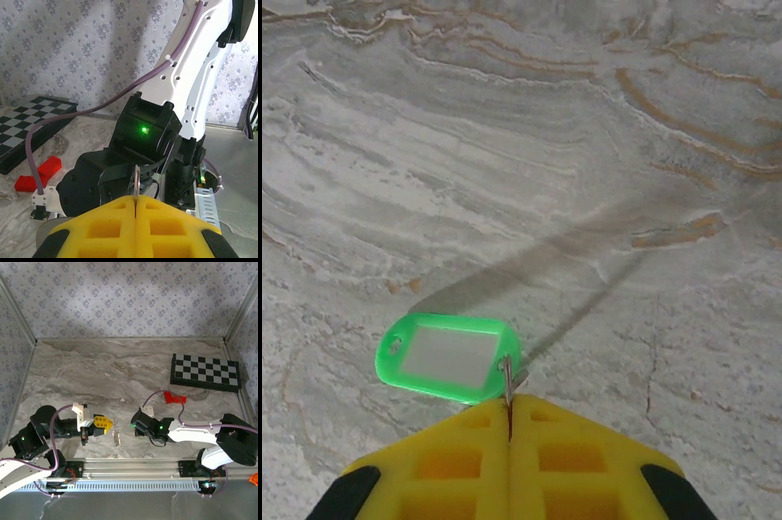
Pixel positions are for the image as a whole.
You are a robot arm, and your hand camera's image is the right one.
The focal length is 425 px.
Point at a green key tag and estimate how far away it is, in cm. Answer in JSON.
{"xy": [448, 358], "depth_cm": 11.7}
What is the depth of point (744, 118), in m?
0.112
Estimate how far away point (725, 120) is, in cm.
11.3
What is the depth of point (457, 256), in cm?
12.7
